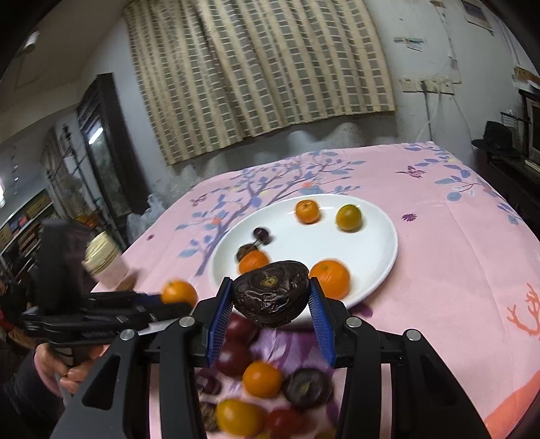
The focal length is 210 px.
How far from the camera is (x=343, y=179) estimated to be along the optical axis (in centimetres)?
45.4

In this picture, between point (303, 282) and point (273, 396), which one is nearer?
point (303, 282)

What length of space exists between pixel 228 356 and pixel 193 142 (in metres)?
1.242

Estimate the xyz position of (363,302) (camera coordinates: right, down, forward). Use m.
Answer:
(0.098, 0.077, 0.197)

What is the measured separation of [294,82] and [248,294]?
3.279 ft

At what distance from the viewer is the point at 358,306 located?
0.643 ft

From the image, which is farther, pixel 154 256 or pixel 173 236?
pixel 173 236

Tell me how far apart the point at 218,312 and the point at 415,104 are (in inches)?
47.38

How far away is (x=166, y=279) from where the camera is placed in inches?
13.41

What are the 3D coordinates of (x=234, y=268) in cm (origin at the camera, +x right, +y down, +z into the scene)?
(-5.4, 5.5, 29.7)

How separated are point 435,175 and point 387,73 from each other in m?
0.640

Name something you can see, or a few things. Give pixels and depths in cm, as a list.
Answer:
- pale lid (105, 260): 29.7 cm
- dark purple wrinkled fruit (270, 292): 10.8 cm

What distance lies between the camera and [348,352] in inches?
2.37

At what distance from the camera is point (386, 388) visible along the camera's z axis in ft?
0.355

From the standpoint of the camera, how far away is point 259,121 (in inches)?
35.31

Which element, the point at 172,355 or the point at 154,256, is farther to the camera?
the point at 154,256

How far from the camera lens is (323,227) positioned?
0.327 metres

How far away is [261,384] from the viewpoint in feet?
0.441
